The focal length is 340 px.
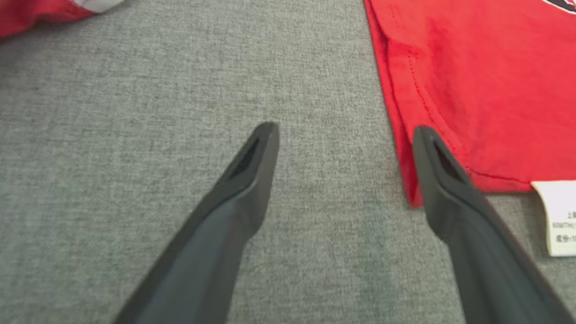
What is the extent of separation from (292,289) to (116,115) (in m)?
0.083

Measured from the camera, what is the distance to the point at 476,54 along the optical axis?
0.159 m

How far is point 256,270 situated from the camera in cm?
11.0

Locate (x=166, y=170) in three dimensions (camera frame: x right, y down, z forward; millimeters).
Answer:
(-39, 2, 118)

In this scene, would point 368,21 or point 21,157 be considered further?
point 368,21

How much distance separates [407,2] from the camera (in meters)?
0.171

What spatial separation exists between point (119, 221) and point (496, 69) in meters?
0.175

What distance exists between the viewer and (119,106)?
0.410 feet

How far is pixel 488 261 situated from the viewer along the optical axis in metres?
0.065

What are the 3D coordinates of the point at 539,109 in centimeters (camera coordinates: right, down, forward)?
(12.3, -2.5, 15.0)

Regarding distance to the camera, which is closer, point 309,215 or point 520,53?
point 309,215

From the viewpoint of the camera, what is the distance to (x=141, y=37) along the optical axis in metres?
0.139

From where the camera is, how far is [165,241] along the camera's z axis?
11.0 centimetres

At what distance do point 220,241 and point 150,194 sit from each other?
50 mm

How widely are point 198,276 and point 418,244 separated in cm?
8.1

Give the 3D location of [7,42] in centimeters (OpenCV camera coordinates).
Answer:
(-10.2, -4.4, 12.9)

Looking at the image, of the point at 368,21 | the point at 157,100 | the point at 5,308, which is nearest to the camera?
the point at 5,308

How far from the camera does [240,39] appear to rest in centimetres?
14.5

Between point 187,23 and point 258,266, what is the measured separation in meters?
0.103

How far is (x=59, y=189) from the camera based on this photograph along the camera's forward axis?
0.366ft

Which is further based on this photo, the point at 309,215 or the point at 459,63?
the point at 459,63

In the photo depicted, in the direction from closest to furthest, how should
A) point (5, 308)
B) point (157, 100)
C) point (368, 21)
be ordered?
point (5, 308)
point (157, 100)
point (368, 21)
